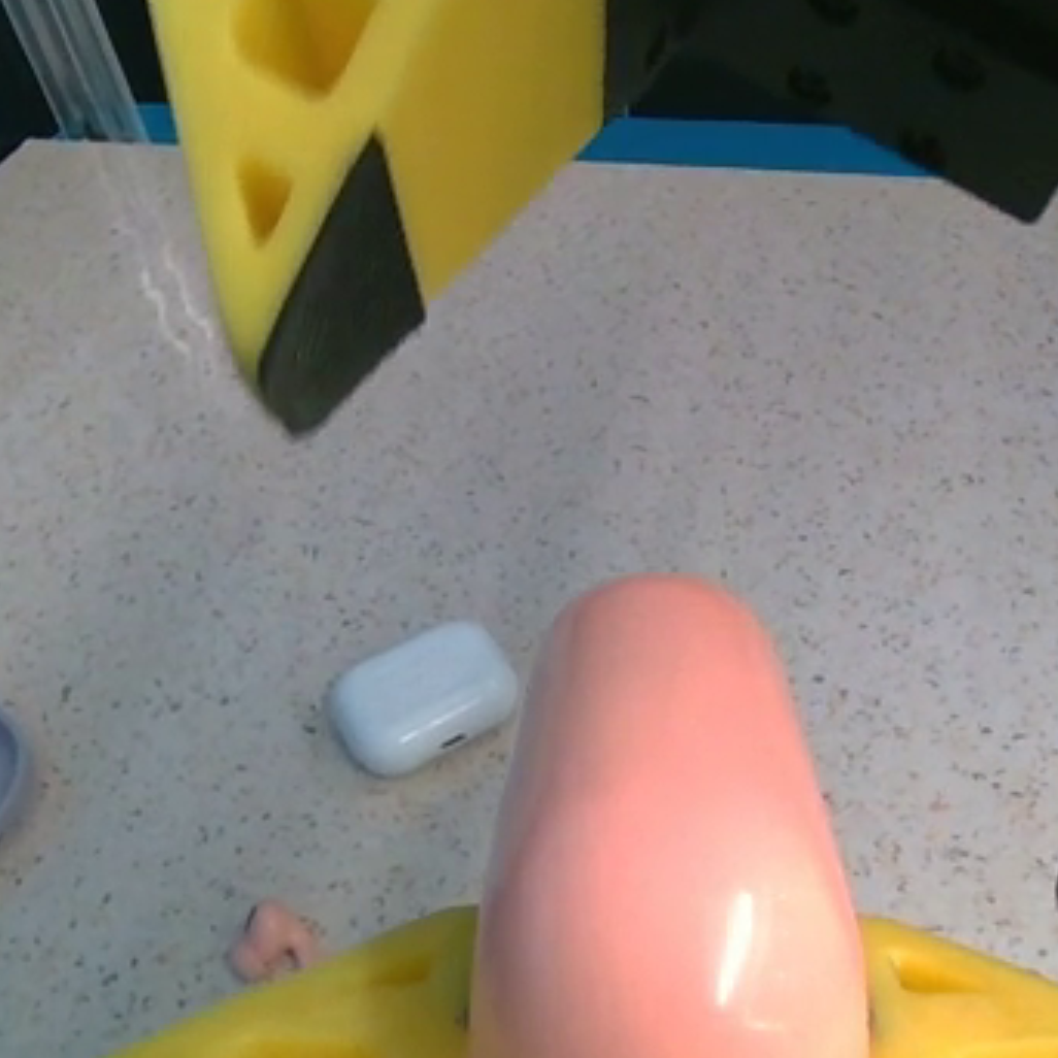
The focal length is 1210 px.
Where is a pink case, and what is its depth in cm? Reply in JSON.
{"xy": [669, 889], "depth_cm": 5.9}
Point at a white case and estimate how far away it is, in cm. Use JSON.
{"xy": [422, 697], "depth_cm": 39.3}
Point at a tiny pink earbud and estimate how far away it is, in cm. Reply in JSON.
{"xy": [273, 941], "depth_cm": 34.7}
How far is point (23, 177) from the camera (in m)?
0.720
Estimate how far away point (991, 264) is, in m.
0.572
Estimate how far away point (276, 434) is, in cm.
52.8
